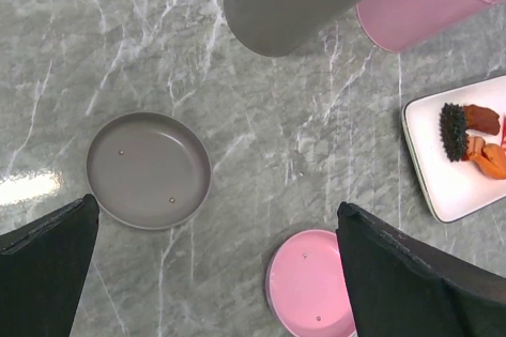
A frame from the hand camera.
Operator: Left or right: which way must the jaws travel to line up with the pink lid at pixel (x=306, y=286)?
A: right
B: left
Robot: A
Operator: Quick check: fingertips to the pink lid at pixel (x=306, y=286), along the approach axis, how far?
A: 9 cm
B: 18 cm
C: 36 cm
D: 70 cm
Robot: A
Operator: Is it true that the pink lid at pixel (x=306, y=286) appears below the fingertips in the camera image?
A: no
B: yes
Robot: B
